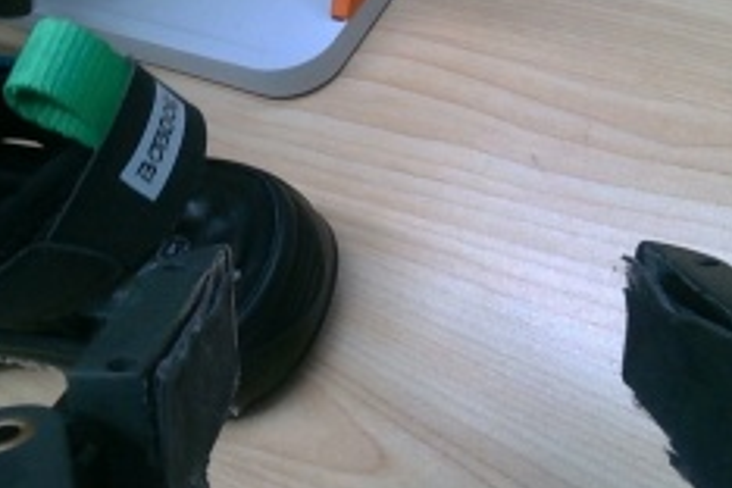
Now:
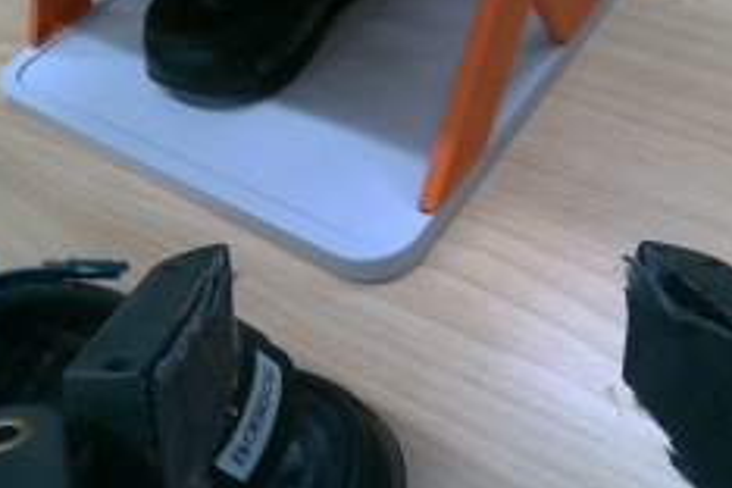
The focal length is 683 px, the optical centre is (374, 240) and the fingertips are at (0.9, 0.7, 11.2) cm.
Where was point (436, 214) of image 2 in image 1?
[348, 22]
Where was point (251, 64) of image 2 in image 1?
out of view
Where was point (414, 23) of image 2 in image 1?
out of view
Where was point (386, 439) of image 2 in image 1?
[314, 213]
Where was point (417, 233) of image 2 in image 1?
[331, 41]
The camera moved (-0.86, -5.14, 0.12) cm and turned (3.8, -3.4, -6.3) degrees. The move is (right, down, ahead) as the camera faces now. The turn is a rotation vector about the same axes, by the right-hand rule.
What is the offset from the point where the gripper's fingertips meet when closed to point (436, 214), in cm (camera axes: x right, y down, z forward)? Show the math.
Match in image 1: (348, 22)
Lens distortion: small
Without the rotation = (348, 22) rotated by (-3.8, 3.4, 6.3) degrees = (410, 71)
Parallax in y = 71 - 214 = -143 px
Pixels from centre = 71 - 240 = -169 px
Depth = (focal length · move down - pixels from centre · move ahead) / parallax = (683 · (-5.14) - (-169) · 0.12) / (-143) = (-3510.62 - (-20.28)) / (-143) = -3490.34 / (-143) = 24.4 cm
Right of the camera = (x - centre x) · depth / focal length = (436 - 374) · 24.4 / 683 = 2.2 cm
Down from the camera = (y - centre y) · depth / focal length = (214 - 240) · 24.4 / 683 = -0.9 cm
From the fingertips = (right, down, depth) - fingertips = (2.2, -0.9, 24.4) - (0.9, 0.7, 11.2) = (1.3, -1.6, 13.2) cm
Between the fingers? no
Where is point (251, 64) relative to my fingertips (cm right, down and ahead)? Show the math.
Match in image 1: out of view, so can't triangulate
Depth by eye ≈ 28.5 cm
Right of the camera = (x - centre x) · depth / focal length = (251 - 374) · 28.5 / 683 = -5.1 cm
Down from the camera = (y - centre y) · depth / focal length = (64 - 240) · 28.5 / 683 = -7.3 cm
From the fingertips = (right, down, depth) - fingertips = (-5.1, -7.3, 28.5) - (0.9, 0.7, 11.2) = (-6.0, -8.0, 17.3) cm
Between the fingers? no
